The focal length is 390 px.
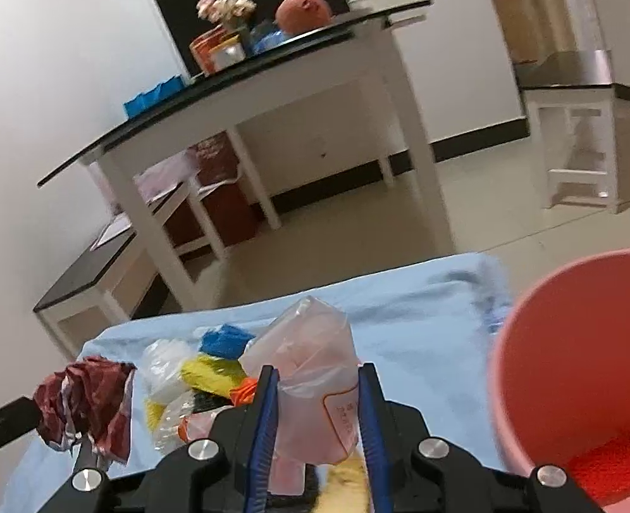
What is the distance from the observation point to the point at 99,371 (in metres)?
0.164

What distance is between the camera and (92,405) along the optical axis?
16.0 centimetres

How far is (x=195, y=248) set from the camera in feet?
6.227

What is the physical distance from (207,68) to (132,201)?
3.083ft

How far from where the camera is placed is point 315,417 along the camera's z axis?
0.110 meters

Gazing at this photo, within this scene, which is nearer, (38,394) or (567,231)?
(38,394)

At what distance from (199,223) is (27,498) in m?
1.581

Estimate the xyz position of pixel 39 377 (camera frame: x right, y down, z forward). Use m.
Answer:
(-0.848, 0.356, 0.932)

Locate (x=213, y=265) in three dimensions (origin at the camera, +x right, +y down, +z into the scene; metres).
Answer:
(-0.493, 0.042, 1.851)

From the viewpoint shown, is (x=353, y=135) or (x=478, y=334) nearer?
(x=478, y=334)

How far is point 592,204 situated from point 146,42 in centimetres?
207.5

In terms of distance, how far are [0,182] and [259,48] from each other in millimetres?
939

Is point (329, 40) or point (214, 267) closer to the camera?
point (329, 40)

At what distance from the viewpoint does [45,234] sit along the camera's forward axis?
1.142 meters

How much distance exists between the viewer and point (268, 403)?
0.323ft

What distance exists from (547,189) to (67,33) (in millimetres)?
2187

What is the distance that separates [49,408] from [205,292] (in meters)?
1.525

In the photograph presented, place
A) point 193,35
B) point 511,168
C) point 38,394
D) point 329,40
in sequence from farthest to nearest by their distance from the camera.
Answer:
point 511,168, point 193,35, point 329,40, point 38,394

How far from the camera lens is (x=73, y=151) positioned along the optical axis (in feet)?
4.469

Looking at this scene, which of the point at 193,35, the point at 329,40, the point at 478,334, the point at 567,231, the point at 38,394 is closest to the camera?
the point at 38,394

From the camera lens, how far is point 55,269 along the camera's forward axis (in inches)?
45.42

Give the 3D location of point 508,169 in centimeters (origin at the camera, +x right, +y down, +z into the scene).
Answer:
(87.3, -40.5, 158.5)

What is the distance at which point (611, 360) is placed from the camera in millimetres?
253
